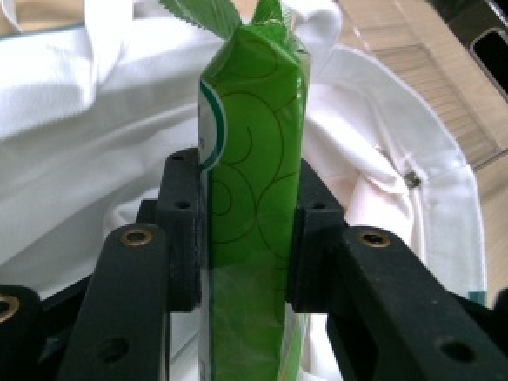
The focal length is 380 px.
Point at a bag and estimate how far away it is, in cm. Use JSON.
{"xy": [9, 134], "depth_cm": 10.4}
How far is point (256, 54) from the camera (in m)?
0.075
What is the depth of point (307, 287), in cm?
8.6
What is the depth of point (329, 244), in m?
0.083
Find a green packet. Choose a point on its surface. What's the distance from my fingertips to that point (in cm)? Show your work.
Where the fingertips would meet: at (242, 189), depth: about 11.2 cm
Green packet: at (253, 84), depth: about 7.6 cm
Ahead = object depth - fingertip depth = 7.6 - 11.2 = -3.6 cm
Right of the fingertips: about -0.1 cm
Down from the fingertips: about -2.2 cm
Straight-line distance = sqrt(ahead^2 + right^2 + down^2) = sqrt((-3.6)^2 + (-0.1)^2 + (-2.2)^2) = 4.2 cm
